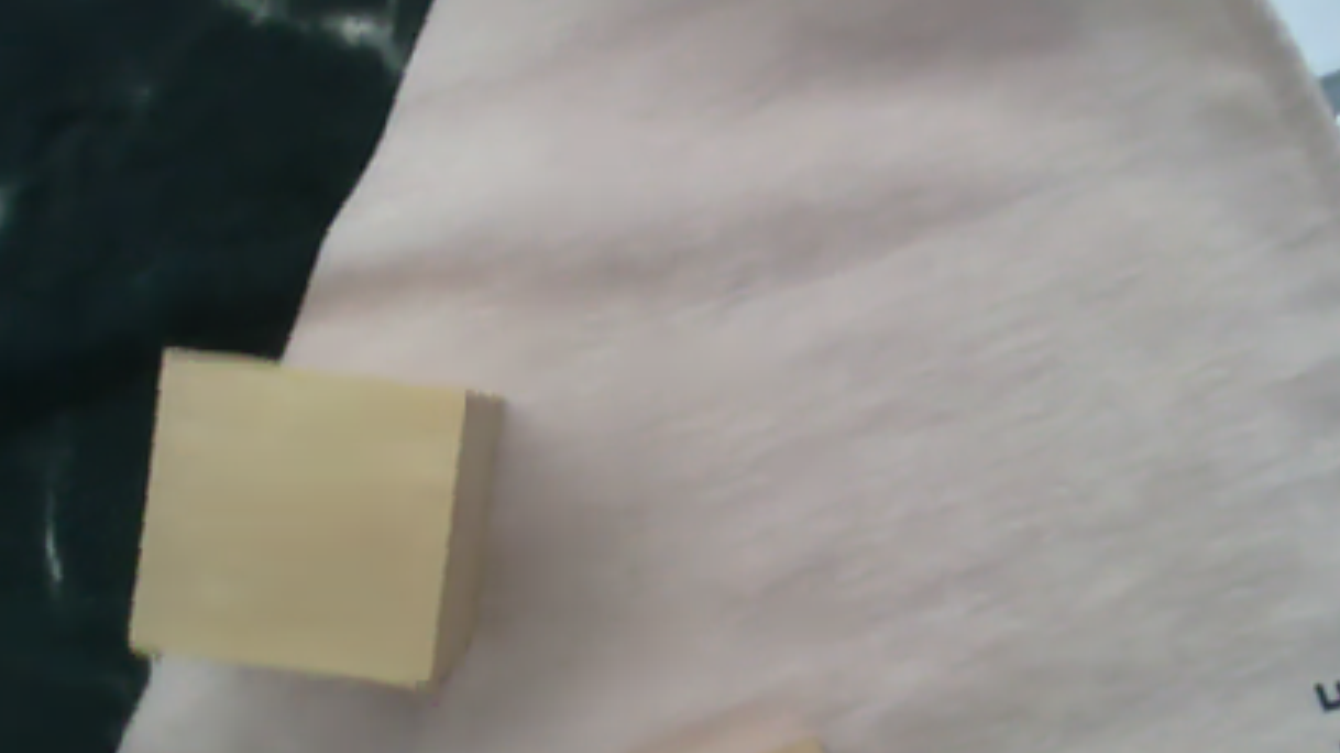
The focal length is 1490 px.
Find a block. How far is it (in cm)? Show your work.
Pixel: (318, 480)
Endpoints: (295, 669), (335, 374)
Apparent size = sqrt((335 - 295)**2 + (669 - 374)**2) = 298 px
Physical size ~ 5.8 cm
Distance = focal length * physical size / apparent size = 1490 * 5.8 / 298 = 29.0 cm
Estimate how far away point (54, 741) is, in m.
0.36
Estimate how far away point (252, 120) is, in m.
0.35
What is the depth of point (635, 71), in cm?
34.3
